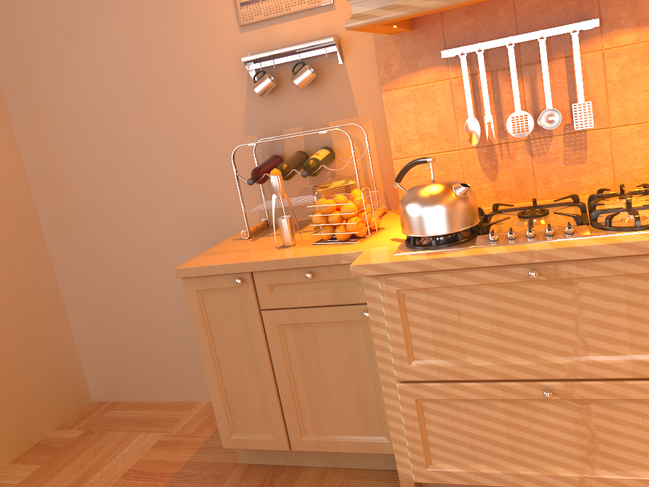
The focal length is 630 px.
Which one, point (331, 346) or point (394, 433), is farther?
point (331, 346)

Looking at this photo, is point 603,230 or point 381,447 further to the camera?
point 381,447

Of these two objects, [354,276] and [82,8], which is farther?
[82,8]

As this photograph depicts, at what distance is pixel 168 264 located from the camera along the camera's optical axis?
3057mm

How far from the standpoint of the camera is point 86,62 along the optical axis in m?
2.90

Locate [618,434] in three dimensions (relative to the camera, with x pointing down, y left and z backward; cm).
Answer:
(54, -83, -177)

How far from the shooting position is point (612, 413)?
5.79ft

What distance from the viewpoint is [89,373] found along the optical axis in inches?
135

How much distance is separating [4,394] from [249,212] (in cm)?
146

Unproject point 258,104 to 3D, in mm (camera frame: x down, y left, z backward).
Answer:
(-591, 279, -2669)

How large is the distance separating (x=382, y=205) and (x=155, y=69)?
1.19 metres

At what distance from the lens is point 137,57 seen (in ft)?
9.20

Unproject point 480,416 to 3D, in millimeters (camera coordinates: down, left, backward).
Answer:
(522, -472, -1903)

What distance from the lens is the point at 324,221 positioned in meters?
2.21

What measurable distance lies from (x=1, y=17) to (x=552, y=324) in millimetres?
2822

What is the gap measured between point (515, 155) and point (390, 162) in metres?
0.52

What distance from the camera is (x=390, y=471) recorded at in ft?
7.67

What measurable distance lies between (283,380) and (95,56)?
68.2 inches

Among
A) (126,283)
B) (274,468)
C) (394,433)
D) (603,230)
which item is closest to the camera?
(603,230)

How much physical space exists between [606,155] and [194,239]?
70.9 inches

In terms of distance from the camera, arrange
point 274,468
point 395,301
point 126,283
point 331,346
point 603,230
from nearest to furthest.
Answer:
1. point 603,230
2. point 395,301
3. point 331,346
4. point 274,468
5. point 126,283

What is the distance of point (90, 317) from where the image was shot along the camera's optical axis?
332cm

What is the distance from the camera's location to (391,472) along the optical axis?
233 centimetres
